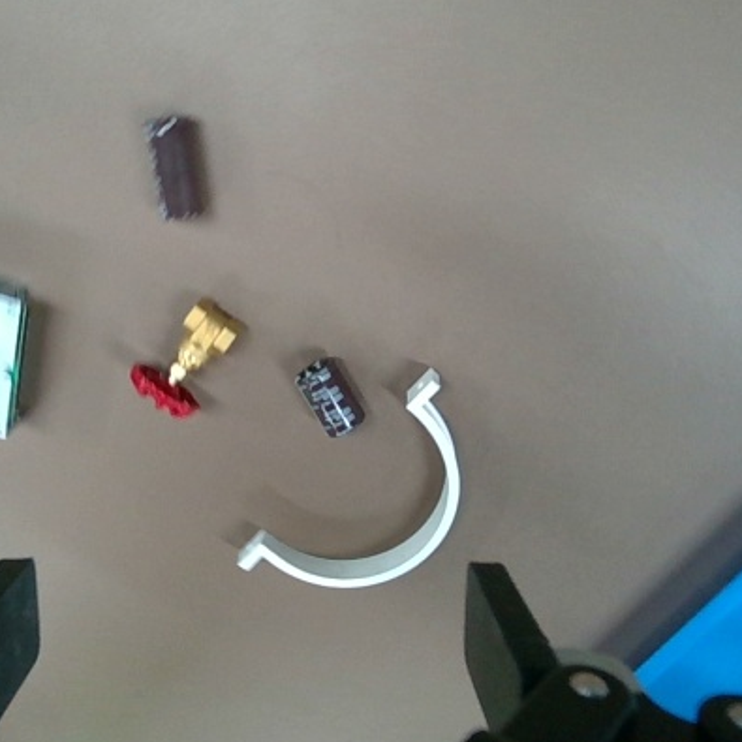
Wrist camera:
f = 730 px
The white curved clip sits 0.521 metres from the camera.
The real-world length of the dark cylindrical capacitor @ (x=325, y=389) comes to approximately 0.052 metres.
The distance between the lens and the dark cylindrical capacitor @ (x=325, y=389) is 0.477 metres.
